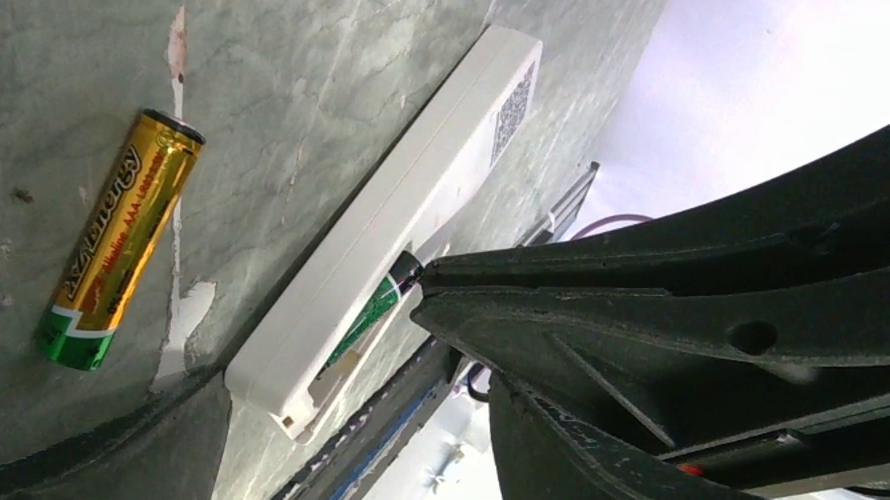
* **the copper-orange battery z distance from camera:** 86 millimetres.
